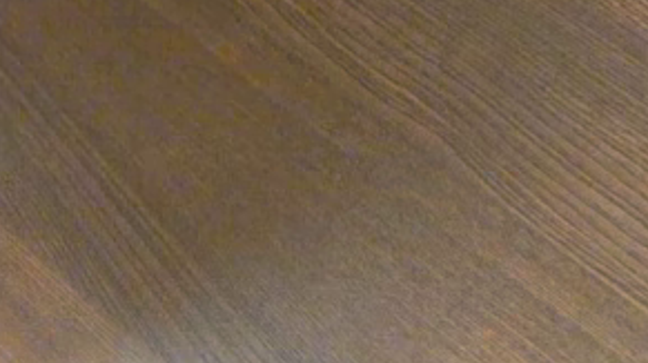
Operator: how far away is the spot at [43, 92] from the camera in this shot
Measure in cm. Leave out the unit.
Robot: 45.0
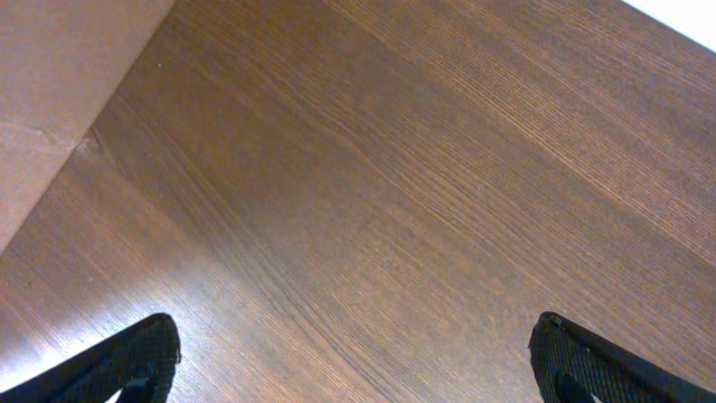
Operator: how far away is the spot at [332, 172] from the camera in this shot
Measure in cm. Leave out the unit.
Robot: 36.7
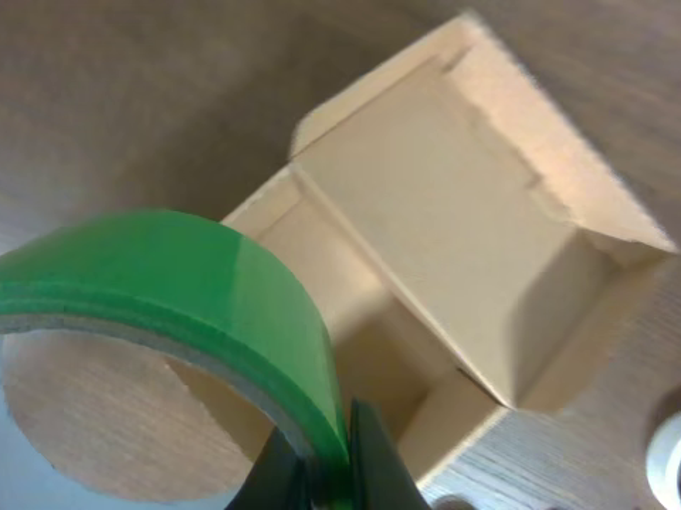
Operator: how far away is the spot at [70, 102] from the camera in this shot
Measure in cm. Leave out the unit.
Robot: 36.7
